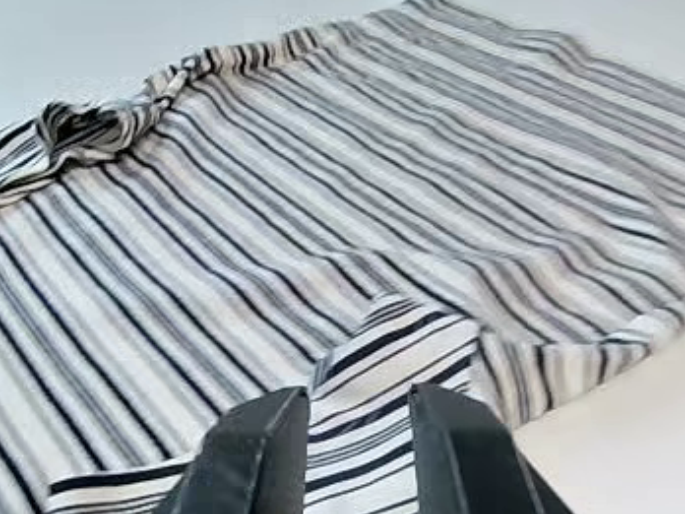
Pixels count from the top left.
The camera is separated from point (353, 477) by 16.5 centimetres.
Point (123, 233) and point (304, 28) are 20.9 centimetres apart.
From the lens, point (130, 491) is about 16.9 centimetres away.
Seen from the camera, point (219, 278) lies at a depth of 24.6 centimetres.
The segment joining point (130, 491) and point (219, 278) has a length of 9.8 centimetres.
